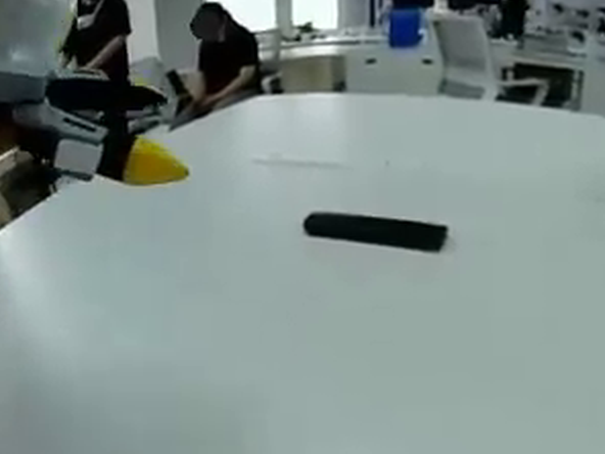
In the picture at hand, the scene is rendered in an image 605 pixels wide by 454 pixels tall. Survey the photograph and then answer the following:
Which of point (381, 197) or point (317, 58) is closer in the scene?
point (381, 197)

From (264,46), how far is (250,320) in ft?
8.382

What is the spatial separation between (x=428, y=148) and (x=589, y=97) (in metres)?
2.084

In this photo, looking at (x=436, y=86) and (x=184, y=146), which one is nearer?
(x=184, y=146)

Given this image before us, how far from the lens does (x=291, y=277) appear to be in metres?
0.396

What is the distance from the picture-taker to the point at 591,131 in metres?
0.733

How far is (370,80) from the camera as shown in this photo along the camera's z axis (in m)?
2.699

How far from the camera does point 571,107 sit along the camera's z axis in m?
2.140

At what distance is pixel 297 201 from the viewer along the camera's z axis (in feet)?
1.800

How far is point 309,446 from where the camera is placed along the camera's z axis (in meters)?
0.229

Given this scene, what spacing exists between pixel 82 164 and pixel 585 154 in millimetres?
717

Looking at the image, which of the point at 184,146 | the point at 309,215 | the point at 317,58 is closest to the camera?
the point at 309,215

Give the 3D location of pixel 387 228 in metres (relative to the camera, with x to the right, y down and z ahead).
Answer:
(0.085, 0.001, 0.428)

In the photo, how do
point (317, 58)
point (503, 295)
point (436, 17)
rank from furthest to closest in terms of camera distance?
point (317, 58), point (436, 17), point (503, 295)

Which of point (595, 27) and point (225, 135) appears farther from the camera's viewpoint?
point (595, 27)

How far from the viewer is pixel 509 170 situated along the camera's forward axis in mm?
560

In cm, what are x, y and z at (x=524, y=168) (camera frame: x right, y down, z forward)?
(31.6, -9.3, 56.6)

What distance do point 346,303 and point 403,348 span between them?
0.235ft

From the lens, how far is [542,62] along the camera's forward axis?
220.5cm

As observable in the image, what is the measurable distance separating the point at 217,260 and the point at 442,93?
199.8 centimetres

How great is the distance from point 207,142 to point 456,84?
5.137 ft

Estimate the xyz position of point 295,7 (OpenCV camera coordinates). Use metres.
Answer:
(-0.283, -2.825, 5.120)

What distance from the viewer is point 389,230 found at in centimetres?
42.5
